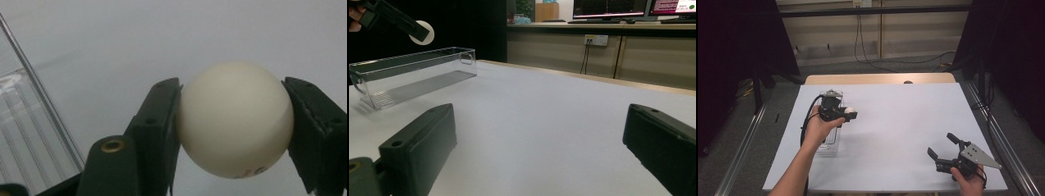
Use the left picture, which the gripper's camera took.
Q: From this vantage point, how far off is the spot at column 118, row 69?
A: The spot at column 118, row 69 sits about 0.254 m away.
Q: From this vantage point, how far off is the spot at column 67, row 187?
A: The spot at column 67, row 187 sits about 0.069 m away.
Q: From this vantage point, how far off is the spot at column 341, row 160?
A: The spot at column 341, row 160 sits about 0.067 m away.
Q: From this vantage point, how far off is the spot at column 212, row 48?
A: The spot at column 212, row 48 sits about 0.273 m away.
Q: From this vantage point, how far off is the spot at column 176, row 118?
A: The spot at column 176, row 118 sits about 0.091 m away.
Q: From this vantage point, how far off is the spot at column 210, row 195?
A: The spot at column 210, row 195 sits about 0.211 m away.
